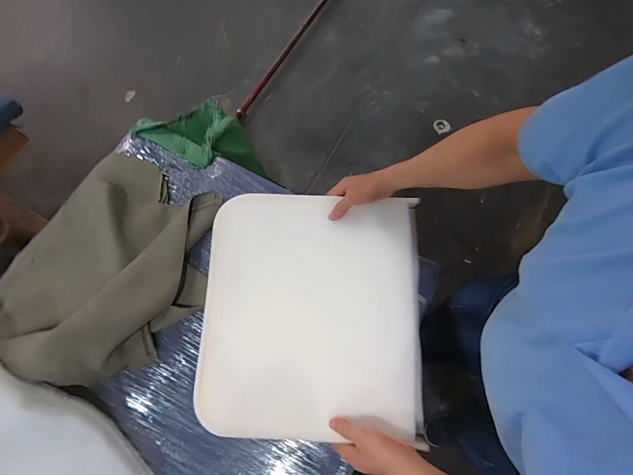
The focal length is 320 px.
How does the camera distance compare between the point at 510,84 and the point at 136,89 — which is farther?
the point at 136,89

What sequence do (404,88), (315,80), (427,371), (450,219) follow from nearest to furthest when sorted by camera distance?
(427,371) → (450,219) → (404,88) → (315,80)

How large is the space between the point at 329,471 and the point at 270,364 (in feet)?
0.80

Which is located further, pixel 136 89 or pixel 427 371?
pixel 136 89

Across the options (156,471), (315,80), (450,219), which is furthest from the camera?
(315,80)

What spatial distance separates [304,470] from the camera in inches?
24.74

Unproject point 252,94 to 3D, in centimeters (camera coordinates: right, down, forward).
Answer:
(-33.4, -74.4, 166.0)

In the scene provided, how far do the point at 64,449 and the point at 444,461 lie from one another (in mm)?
1137

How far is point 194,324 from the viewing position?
2.326ft

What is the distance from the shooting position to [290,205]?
25.45 inches

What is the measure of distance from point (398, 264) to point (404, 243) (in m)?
0.05

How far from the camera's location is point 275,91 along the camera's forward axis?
170.9cm

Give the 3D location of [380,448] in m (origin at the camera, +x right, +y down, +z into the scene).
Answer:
(0.098, 0.325, 0.489)

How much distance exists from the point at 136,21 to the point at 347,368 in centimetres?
205.8

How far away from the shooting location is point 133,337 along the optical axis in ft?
2.25

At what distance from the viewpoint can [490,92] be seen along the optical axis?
1594 millimetres

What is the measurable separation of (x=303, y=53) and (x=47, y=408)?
176.4cm

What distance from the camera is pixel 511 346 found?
335 mm

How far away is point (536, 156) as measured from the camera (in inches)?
13.16

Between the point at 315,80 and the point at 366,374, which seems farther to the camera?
the point at 315,80

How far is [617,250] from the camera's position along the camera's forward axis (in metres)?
0.22

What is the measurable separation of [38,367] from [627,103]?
0.88 m

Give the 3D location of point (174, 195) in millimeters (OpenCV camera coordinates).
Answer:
(-359, -107, 803)
